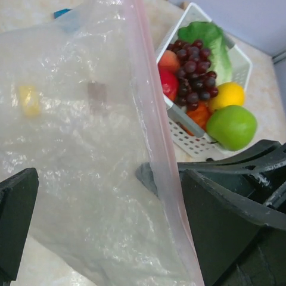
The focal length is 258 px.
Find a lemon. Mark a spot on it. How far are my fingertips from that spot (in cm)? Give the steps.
Where the fingertips would meet: pixel (107, 176), depth ≈ 14.9 cm
Lemon: pixel (229, 95), depth ≈ 47.5 cm
Ahead = object depth − fingertip depth = 47.5 − 14.9 = 32.6 cm
Right of the fingertips ≈ 22.5 cm
Down from the fingertips ≈ -10.8 cm
Straight-line distance = √(ahead² + right² + down²) = √(32.6² + 22.5² + (-10.8)²) = 41.1 cm
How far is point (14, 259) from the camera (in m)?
0.114
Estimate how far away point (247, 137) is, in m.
0.429
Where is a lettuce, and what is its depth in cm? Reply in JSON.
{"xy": [205, 36], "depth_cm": 52.9}
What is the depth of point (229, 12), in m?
0.735
